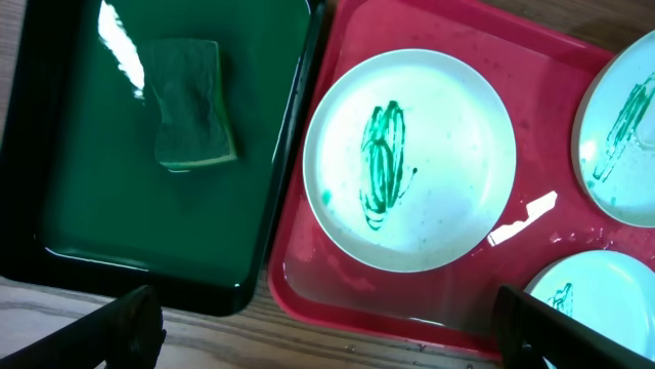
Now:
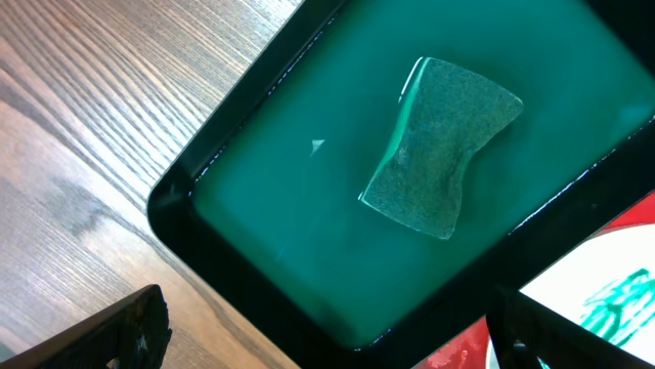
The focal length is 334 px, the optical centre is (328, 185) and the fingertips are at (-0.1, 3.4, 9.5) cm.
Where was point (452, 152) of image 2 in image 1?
[193, 96]
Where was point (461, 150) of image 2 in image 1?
[202, 93]
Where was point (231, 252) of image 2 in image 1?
[101, 267]
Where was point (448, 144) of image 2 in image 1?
[184, 91]
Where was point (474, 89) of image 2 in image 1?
[175, 49]
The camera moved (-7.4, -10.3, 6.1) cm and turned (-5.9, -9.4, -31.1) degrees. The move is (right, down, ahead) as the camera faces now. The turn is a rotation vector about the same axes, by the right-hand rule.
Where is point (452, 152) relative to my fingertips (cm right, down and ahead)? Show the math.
Same point in image 1: (193, 96)
Lens distortion: small
Without the rotation = (193, 96) rotated by (5.9, 9.4, 31.1) degrees = (320, 20)
Parallax in x = 320 − 452 = -132 px
Pixels from centre = 320 − 328 = -8 px
Depth = (focal length × move right − pixels from centre × move ahead) / parallax = (334 × (-7.4) − (-8) × 6.1) / (-132) = (-2471.6 − (-48.8)) / (-132) = -2422.8 / (-132) = 18.4 cm
Right of the camera = (x − centre x) × depth / focal length = (452 − 328) × 18.4 / 334 = 6.8 cm
Down from the camera = (y − centre y) × depth / focal length = (152 − 185) × 18.4 / 334 = -1.8 cm
Offset = (right, down, depth) − fingertips = (6.8, -1.8, 18.4) − (-0.1, 3.4, 9.5) = (6.9, -5.2, 8.9) cm
Between the fingers? no
